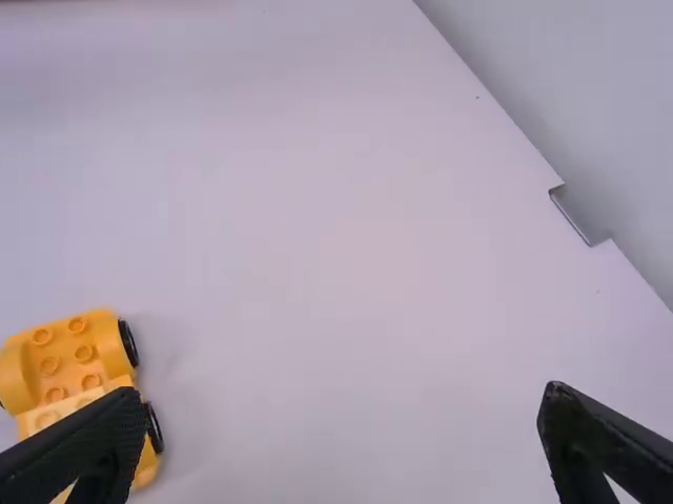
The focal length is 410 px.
<question>Using depth, how far is the spot at (519,420) from the spot at (67,69)? Tell me briefly.</question>
<answer>That's roughly 0.427 metres.</answer>
<question>Using depth, how far is the spot at (250,34) from the spot at (486,453)? Tell me briefly.</question>
<answer>That's roughly 0.406 metres.</answer>
<question>Using depth, how far is the spot at (244,275) from the spot at (116,251)? Tell me briefly.</question>
<answer>That's roughly 0.083 metres.</answer>
<question>Find the depth of the spot at (519,420). Tell me briefly.</question>
<answer>About 0.274 metres from the camera.</answer>
